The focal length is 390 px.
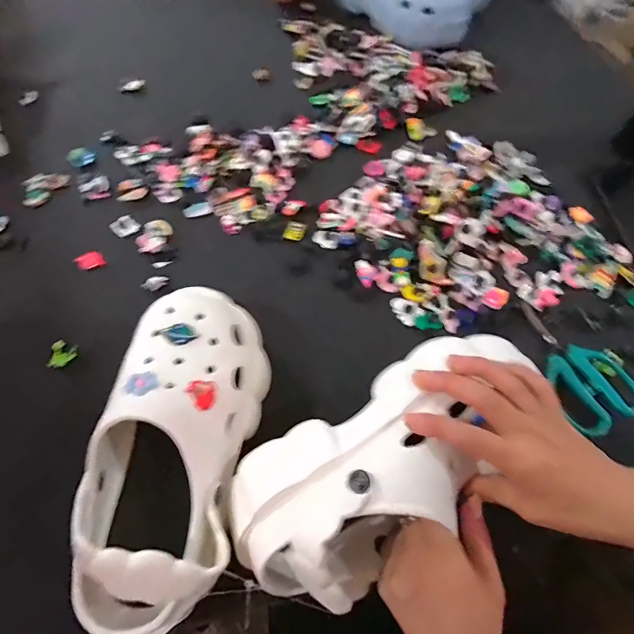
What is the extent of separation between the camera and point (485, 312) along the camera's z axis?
444mm

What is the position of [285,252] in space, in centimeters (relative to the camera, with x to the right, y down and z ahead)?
(-3.8, -7.7, 46.7)

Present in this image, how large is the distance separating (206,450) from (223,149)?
0.41m

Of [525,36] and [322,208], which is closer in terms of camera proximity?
[322,208]

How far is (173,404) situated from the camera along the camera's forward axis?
0.29m

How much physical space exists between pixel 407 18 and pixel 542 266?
0.48 metres

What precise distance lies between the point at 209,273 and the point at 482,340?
0.30 metres

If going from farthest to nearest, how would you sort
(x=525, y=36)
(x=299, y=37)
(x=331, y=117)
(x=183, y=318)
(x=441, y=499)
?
1. (x=525, y=36)
2. (x=299, y=37)
3. (x=331, y=117)
4. (x=183, y=318)
5. (x=441, y=499)

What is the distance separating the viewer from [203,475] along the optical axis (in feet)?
0.92

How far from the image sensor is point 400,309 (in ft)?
1.45

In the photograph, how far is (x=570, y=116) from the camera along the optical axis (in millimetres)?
762

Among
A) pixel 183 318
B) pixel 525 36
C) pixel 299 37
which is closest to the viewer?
pixel 183 318

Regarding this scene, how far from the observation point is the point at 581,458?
0.849ft

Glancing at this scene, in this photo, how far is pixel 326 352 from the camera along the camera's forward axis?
41.2 cm

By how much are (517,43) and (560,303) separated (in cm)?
62.9

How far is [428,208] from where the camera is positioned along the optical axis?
19.08 inches

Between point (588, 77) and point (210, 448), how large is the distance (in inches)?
35.57

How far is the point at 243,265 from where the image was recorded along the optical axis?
1.516 ft

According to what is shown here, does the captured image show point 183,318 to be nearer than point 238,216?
Yes

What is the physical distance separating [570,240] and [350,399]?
350 millimetres

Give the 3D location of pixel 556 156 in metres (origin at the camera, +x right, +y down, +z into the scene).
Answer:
(0.480, -0.323, 0.786)

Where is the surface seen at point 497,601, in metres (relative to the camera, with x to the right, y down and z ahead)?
(0.120, 0.188, 0.259)

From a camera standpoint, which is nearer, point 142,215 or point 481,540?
point 481,540
